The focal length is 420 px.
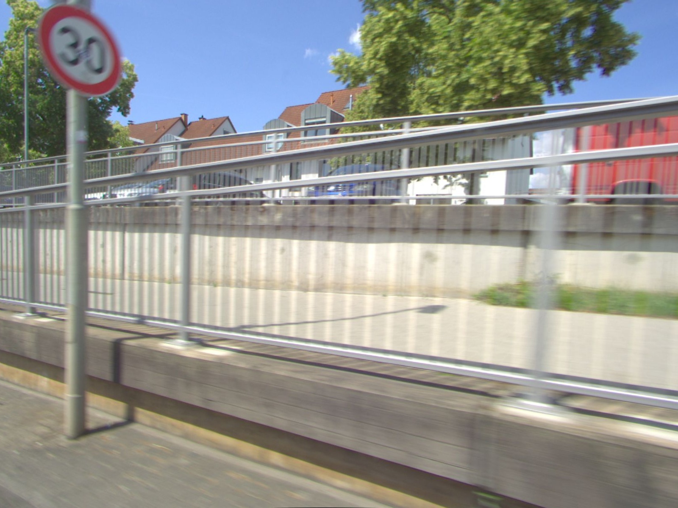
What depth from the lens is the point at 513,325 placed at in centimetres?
433

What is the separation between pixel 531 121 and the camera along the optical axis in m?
1.91

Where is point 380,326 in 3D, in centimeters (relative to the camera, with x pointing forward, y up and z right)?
(428, -72, 43)

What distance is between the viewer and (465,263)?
6.07 meters

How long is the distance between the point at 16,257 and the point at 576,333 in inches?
231

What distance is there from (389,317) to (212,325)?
1.95 metres

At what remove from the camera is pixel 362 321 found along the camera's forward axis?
4616 millimetres

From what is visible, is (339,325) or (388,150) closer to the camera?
(388,150)

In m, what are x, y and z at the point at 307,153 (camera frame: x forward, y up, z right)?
(2.49, 0.58, -0.19)

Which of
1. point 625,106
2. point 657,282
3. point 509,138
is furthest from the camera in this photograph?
point 657,282

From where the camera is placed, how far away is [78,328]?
303 cm

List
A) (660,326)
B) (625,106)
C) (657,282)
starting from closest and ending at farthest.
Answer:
(625,106) → (660,326) → (657,282)

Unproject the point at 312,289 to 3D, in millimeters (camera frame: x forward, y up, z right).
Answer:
(7056, -587, -450)

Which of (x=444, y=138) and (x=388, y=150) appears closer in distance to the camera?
(x=444, y=138)

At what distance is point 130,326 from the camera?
12.4 feet

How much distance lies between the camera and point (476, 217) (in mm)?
5940

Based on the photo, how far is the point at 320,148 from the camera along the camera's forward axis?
8.04 feet

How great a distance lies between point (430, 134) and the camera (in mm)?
2145

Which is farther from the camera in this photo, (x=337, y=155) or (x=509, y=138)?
(x=337, y=155)

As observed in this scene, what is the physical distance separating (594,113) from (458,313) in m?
3.45

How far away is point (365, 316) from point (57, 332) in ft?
10.1

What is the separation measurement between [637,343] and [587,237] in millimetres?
2126

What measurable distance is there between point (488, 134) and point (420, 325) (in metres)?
2.63
